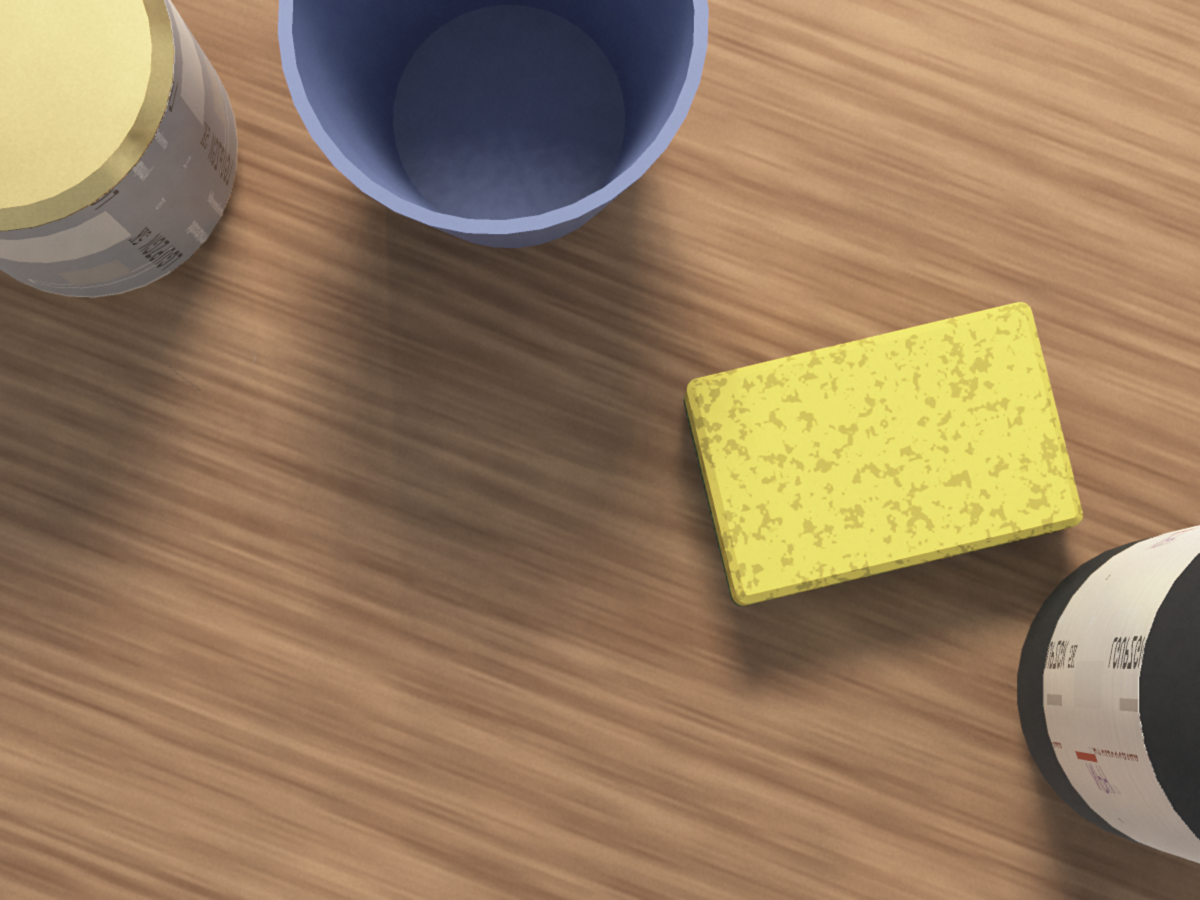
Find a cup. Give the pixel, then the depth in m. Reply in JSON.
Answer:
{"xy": [493, 103], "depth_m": 0.670}

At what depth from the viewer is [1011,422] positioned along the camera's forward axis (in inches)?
25.15

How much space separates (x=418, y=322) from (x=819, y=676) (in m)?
0.133

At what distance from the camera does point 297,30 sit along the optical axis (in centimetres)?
57.3

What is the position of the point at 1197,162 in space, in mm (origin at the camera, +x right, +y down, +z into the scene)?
(150, -72, 673)

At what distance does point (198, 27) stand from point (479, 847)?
0.217 m

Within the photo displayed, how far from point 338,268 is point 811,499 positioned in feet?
0.438

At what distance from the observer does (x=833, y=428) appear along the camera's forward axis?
639 millimetres

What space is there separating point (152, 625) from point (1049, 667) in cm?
21.9

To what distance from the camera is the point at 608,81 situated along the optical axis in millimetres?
670

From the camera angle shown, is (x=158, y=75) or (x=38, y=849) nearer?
(x=158, y=75)

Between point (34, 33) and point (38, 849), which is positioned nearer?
point (34, 33)

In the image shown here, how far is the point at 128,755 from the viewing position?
661 millimetres

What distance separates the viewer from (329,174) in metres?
0.673

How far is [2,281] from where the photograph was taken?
670 mm

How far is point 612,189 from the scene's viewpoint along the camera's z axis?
0.566 meters

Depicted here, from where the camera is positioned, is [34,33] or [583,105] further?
[583,105]

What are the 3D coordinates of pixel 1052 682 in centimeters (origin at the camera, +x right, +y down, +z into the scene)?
(10.3, 5.3, 61.0)
